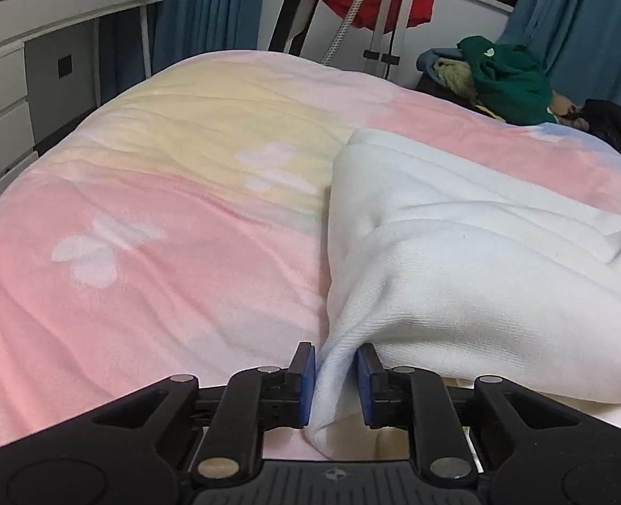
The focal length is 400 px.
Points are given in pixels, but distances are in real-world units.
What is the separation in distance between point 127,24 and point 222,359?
200.7 cm

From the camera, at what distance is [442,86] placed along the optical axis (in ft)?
4.608

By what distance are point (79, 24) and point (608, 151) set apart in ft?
6.770

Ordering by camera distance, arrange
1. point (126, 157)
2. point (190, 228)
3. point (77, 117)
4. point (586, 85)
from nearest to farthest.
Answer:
point (190, 228)
point (126, 157)
point (586, 85)
point (77, 117)

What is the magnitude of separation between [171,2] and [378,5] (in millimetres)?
1004

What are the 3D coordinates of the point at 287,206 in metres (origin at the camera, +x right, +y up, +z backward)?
(-0.019, 0.038, -0.323)

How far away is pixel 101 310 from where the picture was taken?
202 mm

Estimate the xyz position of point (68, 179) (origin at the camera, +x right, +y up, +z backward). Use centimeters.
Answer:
(-20.8, 6.2, -29.1)

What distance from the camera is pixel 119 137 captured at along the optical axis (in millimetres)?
352

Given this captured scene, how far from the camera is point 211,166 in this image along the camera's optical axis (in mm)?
340

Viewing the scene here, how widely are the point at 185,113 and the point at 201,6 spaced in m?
1.538

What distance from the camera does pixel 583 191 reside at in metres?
0.490

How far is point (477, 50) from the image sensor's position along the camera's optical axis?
1286 mm

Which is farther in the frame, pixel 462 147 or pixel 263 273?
pixel 462 147

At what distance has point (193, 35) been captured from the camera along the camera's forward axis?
162.2 centimetres

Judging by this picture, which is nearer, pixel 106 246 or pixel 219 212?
pixel 106 246

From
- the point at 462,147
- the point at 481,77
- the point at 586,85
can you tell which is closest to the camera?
the point at 462,147

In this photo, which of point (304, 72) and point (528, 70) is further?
point (528, 70)

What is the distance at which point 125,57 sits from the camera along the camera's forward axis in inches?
66.65

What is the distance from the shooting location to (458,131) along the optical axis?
520 mm

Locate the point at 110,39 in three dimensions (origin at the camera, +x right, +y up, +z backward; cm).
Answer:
(-103.0, 107.5, -162.2)

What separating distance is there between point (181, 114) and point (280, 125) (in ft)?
0.363

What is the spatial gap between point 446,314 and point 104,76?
7.141ft
